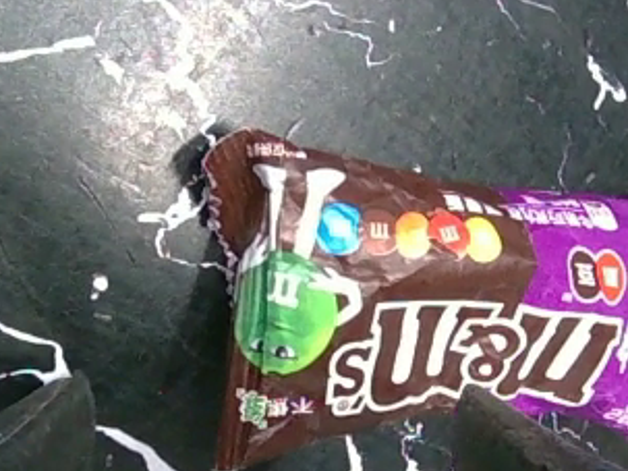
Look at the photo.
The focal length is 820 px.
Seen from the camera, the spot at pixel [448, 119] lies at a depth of 0.175 m.
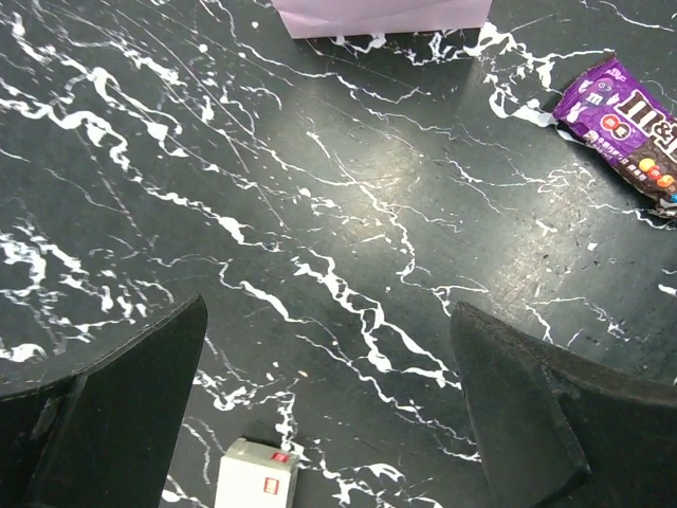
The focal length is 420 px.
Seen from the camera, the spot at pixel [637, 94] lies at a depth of 0.277 m.
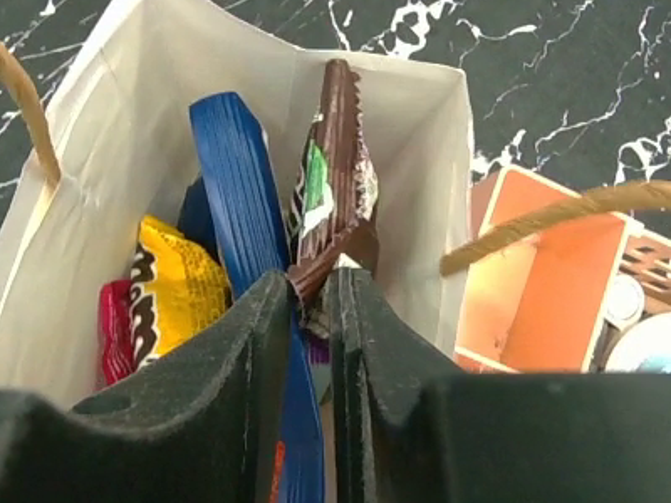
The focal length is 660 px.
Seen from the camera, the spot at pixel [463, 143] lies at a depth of 0.158 m.
